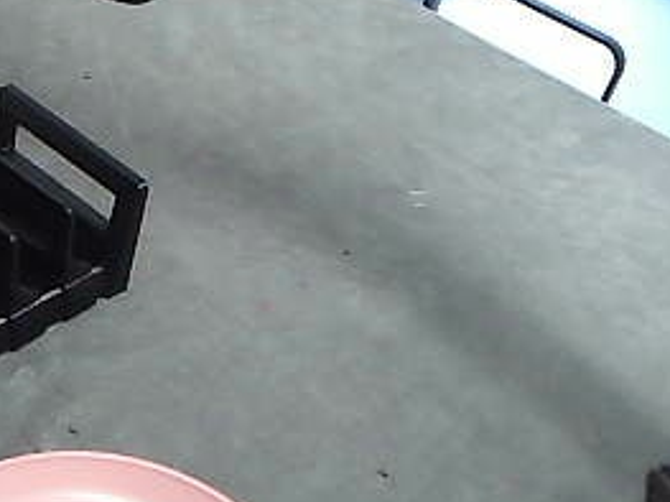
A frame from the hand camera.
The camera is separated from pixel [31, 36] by 878 mm.
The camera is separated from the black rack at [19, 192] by 631 mm.
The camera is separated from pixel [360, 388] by 675 mm.
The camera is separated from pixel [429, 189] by 865 mm.
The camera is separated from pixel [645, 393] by 749 mm.
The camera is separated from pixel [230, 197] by 787 mm.
